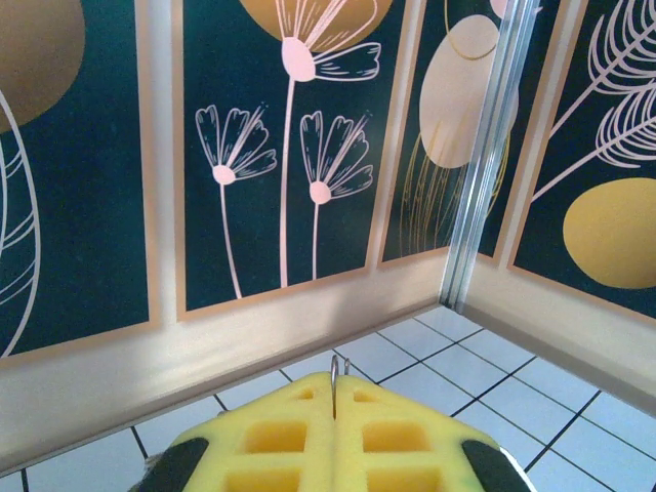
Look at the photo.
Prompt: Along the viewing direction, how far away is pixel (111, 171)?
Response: The camera is 38.4 cm from pixel (111, 171).

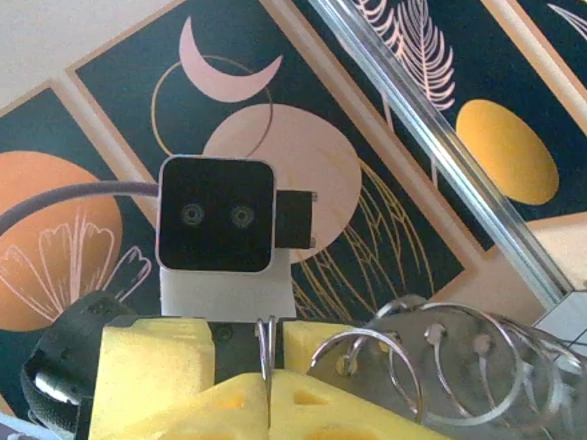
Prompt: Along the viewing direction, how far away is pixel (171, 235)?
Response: The camera is 18.8 cm from pixel (171, 235).

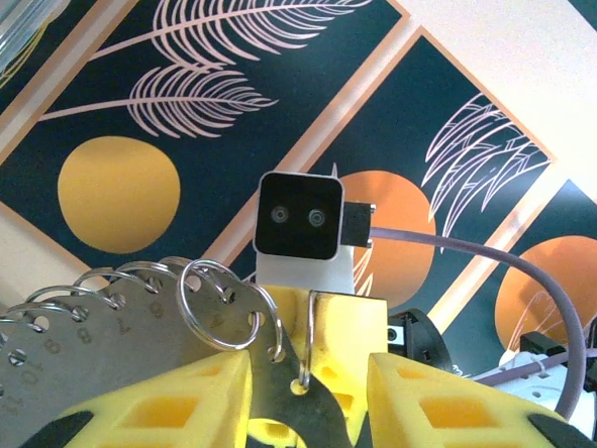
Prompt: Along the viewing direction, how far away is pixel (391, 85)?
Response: The camera is 63.0 cm from pixel (391, 85).

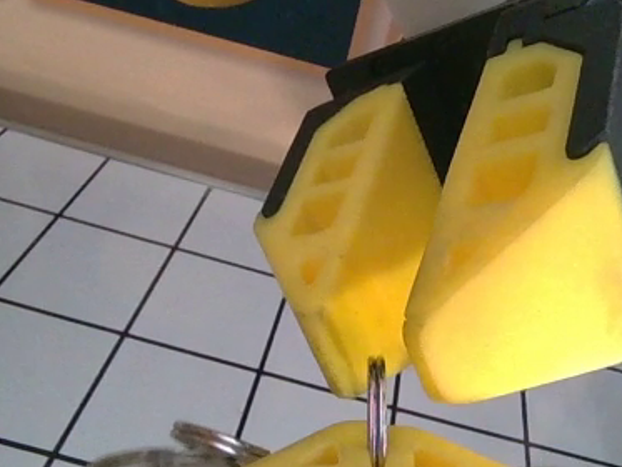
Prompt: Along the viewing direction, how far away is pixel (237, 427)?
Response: The camera is 44.1 cm from pixel (237, 427).

